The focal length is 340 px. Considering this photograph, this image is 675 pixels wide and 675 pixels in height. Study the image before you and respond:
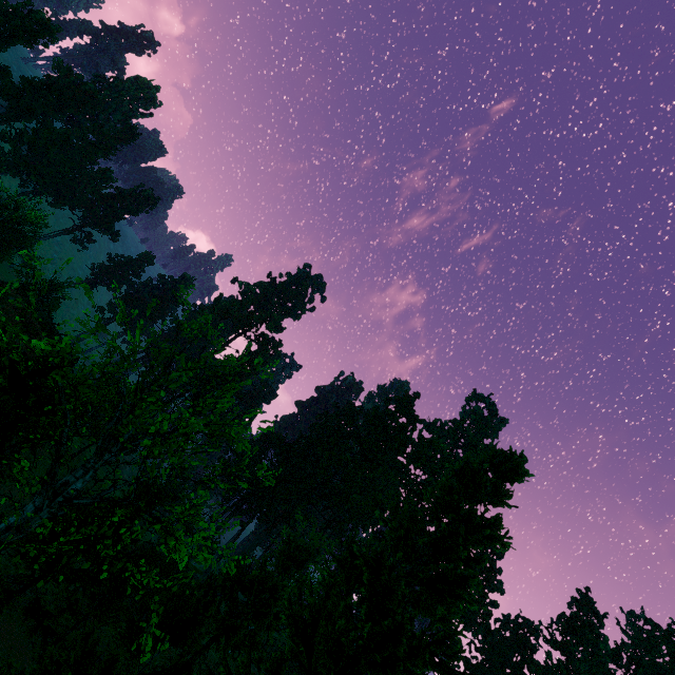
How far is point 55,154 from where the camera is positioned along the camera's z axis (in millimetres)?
64250

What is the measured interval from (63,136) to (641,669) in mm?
125649

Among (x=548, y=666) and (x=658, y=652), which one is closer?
(x=548, y=666)

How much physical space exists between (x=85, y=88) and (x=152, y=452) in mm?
89336

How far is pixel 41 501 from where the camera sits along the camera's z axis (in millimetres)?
10562

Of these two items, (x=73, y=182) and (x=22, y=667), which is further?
(x=73, y=182)

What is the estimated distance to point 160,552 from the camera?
1273 inches

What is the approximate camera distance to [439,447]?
48969 millimetres

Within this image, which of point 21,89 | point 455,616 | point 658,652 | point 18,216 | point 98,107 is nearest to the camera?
point 455,616

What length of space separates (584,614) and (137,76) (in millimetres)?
131018

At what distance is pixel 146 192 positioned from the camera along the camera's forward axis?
76875 millimetres

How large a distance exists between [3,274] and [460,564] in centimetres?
7905

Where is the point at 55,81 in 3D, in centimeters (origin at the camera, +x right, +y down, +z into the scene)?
(-5306, -4810, 6347)

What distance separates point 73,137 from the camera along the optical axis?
239 ft

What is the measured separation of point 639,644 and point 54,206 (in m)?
124

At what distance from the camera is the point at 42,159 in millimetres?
65188

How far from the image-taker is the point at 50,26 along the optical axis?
58.4 m

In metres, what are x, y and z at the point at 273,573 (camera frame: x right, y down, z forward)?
(-4.35, 16.09, 23.03)

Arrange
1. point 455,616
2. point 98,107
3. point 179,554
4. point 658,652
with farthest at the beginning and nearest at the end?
1. point 98,107
2. point 658,652
3. point 455,616
4. point 179,554

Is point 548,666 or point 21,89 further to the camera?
point 21,89

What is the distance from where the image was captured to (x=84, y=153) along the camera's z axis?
65.1 meters

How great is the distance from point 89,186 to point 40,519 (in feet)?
266

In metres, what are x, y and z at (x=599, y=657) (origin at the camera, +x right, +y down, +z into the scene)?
(35.82, 43.75, 46.12)
